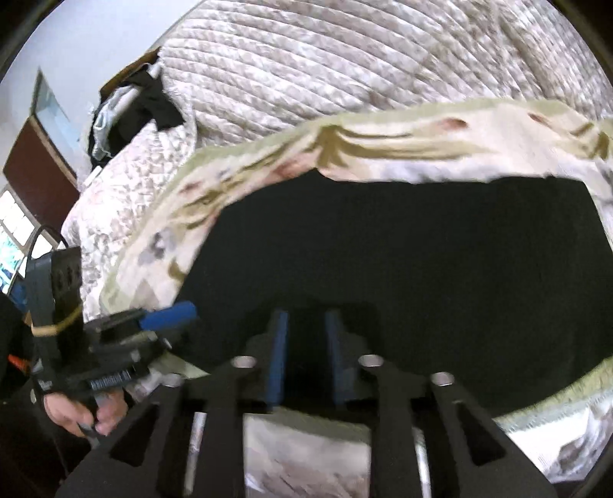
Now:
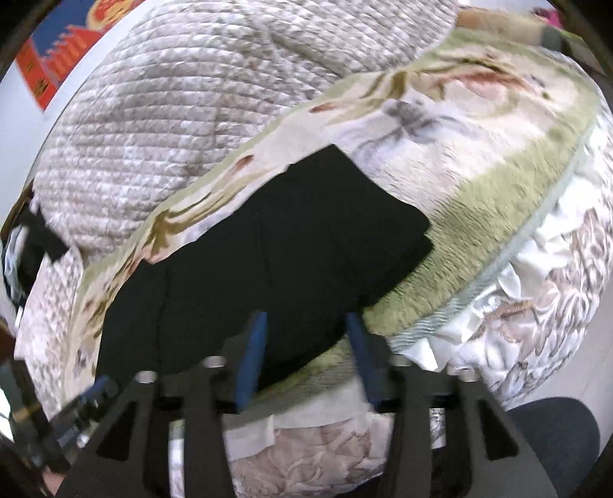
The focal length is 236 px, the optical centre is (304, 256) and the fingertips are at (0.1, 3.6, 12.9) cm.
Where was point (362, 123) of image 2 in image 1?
[583, 168]
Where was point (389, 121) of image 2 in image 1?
[604, 185]
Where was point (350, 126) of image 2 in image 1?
[574, 163]
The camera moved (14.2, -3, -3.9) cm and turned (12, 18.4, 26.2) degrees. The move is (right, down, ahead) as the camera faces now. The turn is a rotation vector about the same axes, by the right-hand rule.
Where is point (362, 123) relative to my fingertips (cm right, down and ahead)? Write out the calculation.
Match in image 1: (583, 168)
Lens distortion: too large to triangulate
Depth: about 27.3 cm
Right of the camera: about 7.7 cm
Down from the camera: about -17.7 cm
Offset = (right, down, depth) - fingertips = (7.7, -17.7, 27.3) - (0.1, 3.6, 12.9) = (7.6, -21.3, 14.4) cm
Is that point where the fingertips would close? no
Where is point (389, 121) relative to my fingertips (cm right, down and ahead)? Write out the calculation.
Match in image 1: (604, 185)
Lens distortion: too large to triangulate
Depth: about 24.6 cm
Right of the camera: about 10.6 cm
Down from the camera: about -16.9 cm
Offset = (right, down, depth) - fingertips = (10.6, -16.9, 24.6) - (0.1, 3.6, 12.9) = (10.5, -20.5, 11.7) cm
Is that point where the fingertips would close? no
